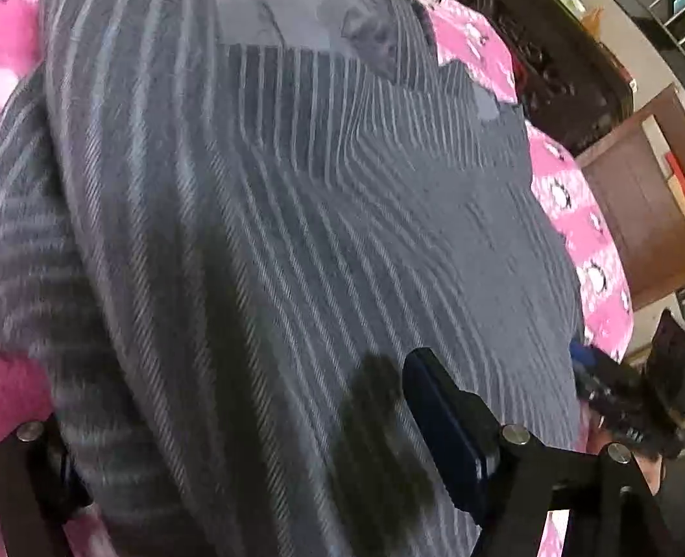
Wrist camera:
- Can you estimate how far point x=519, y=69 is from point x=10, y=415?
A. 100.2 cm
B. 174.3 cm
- A
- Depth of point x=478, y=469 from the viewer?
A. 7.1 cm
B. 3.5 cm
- A
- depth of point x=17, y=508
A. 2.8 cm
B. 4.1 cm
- B
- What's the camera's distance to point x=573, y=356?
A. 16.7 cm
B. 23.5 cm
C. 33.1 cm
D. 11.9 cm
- C
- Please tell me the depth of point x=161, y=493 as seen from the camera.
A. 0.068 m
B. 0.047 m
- A
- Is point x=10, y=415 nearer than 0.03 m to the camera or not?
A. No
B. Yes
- A
